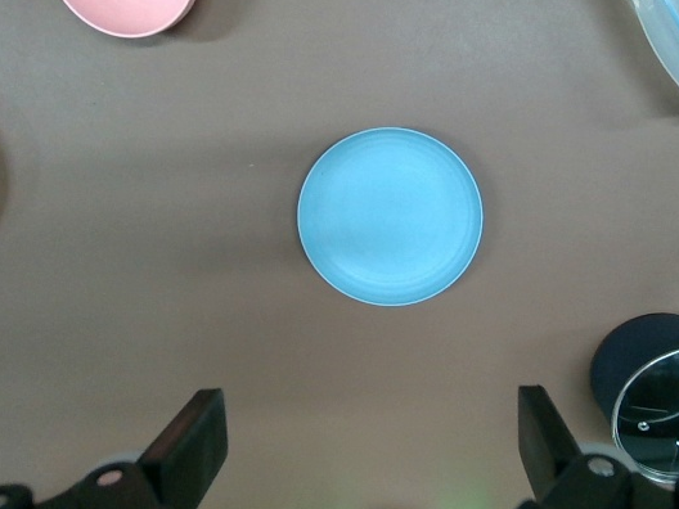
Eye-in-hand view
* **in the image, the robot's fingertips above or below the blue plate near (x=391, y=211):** below
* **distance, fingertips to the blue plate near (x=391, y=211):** 40 cm
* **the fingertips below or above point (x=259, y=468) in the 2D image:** above
